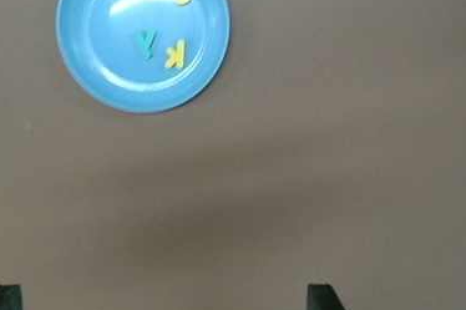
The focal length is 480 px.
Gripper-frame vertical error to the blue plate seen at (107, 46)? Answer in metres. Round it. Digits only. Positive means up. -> 0.10
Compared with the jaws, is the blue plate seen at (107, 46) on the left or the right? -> left
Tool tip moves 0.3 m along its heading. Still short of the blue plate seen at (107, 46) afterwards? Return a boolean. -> True
